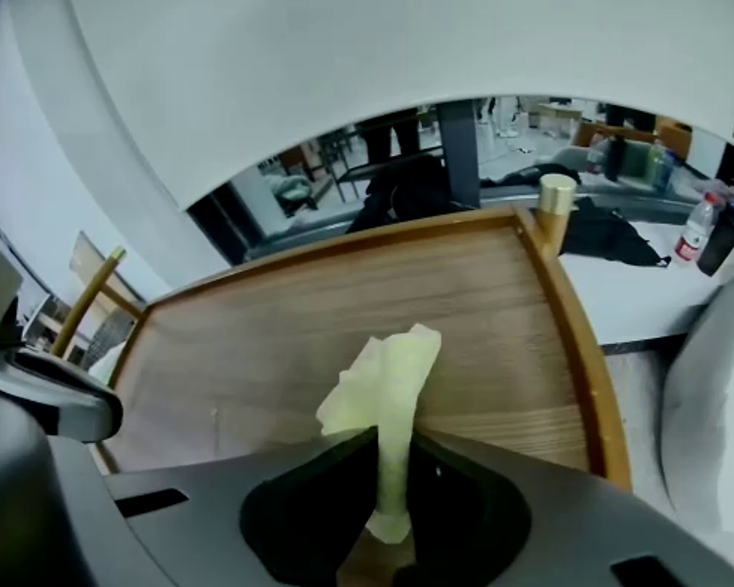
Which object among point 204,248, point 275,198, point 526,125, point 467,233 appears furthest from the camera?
point 526,125

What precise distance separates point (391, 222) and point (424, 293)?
1.481ft

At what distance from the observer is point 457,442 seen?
7.7 cm

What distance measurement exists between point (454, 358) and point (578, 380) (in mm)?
66

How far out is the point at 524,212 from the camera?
0.507ft

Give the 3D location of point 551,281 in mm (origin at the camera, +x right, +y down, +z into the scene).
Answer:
(107, -10, 109)

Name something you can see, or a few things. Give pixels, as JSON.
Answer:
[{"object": "crumpled pale yellow cloth", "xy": [385, 365]}]

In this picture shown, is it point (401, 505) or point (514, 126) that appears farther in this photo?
point (514, 126)

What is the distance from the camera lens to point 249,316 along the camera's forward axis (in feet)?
0.732

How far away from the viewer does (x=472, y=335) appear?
123mm

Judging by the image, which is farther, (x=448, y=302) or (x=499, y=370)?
(x=448, y=302)

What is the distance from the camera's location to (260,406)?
5.84 inches

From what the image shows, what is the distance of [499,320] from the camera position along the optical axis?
122mm

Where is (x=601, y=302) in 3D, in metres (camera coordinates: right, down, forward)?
(0.505, 0.005, 0.348)

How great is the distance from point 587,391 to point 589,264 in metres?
0.574

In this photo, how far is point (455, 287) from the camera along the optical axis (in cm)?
15.0

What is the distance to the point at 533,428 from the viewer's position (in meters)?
0.078

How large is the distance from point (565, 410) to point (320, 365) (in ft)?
0.483
